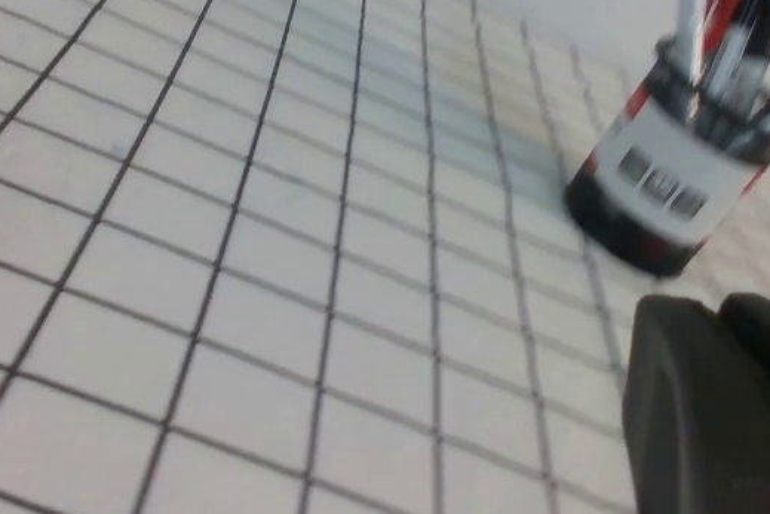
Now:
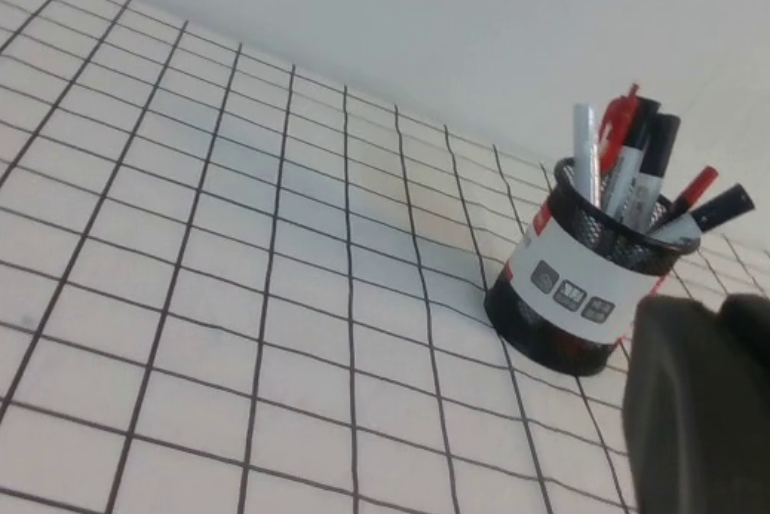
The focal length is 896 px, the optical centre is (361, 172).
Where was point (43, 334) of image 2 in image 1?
[132, 164]
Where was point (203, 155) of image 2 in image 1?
[283, 22]
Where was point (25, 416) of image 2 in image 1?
[115, 235]
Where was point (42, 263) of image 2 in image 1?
[129, 100]
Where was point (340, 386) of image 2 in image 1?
[420, 253]
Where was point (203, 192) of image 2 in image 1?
[284, 57]
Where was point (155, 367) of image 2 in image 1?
[240, 209]
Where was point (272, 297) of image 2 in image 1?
[353, 163]
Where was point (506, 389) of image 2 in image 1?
[585, 279]
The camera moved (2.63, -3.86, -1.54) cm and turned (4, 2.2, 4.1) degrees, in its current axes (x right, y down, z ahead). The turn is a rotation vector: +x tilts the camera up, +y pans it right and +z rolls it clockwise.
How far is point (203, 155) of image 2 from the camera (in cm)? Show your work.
In image 1: (283, 22)
Lens distortion: small
With the camera's turn undone = (283, 22) rotated by (-4, -2.2, -4.1) degrees = (241, 92)
Disparity in y = 92 - 155 = -63 px
Pixels from centre = 92 - 172 = -80 px
Depth = (focal length * move down - pixels from centre * move ahead) / disparity = (896 * (-3.86) - (-80) * (-1.54)) / (-63) = (-3458.56 - 123.2) / (-63) = -3581.76 / (-63) = 56.9 cm
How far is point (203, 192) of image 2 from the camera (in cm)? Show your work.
In image 1: (284, 57)
Lens distortion: small
With the camera's turn undone = (284, 57) rotated by (-4, -2.2, -4.1) degrees = (244, 127)
Disparity in y = 127 - 192 = -65 px
Pixels from centre = 127 - 172 = -45 px
Depth = (focal length * move down - pixels from centre * move ahead) / disparity = (896 * (-3.86) - (-45) * (-1.54)) / (-65) = (-3458.56 - 69.3) / (-65) = -3527.86 / (-65) = 54.3 cm
